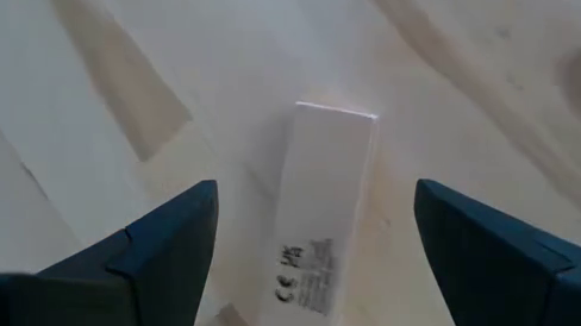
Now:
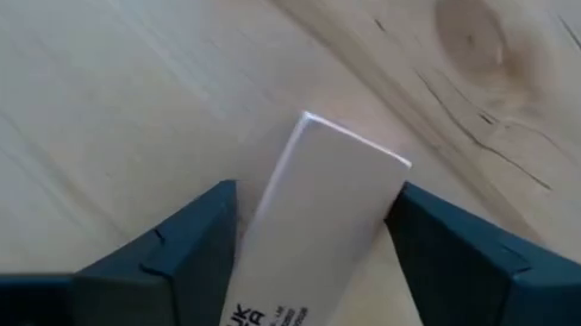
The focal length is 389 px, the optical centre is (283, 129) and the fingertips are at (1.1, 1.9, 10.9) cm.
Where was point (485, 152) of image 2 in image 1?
out of view
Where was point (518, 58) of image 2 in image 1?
out of view
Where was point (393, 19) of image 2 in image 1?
[522, 75]
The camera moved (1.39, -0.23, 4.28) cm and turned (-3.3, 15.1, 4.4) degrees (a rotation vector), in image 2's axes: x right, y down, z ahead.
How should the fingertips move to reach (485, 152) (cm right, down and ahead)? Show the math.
Match in image 1: out of view, so can't triangulate
Estimated depth ≈ 10.0 cm
Right of the camera = (x − centre x) × depth / focal length = (485 − 283) × 10.0 / 389 = 5.2 cm
Down from the camera = (y − centre y) × depth / focal length = (152 − 129) × 10.0 / 389 = 0.6 cm
Offset = (right, down, depth) − fingertips = (5.2, 0.6, 10.0) − (1.1, 1.9, 10.9) = (4.1, -1.3, -0.9) cm
Between the fingers? maybe
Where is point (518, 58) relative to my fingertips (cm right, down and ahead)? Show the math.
Match in image 1: out of view, so can't triangulate
Estimated depth ≈ 9.8 cm
Right of the camera = (x − centre x) × depth / focal length = (518 − 283) × 9.8 / 389 = 5.9 cm
Down from the camera = (y − centre y) × depth / focal length = (58 − 129) × 9.8 / 389 = -1.8 cm
Offset = (right, down, depth) − fingertips = (5.9, -1.8, 9.8) − (1.1, 1.9, 10.9) = (4.8, -3.7, -1.1) cm
Between the fingers? no
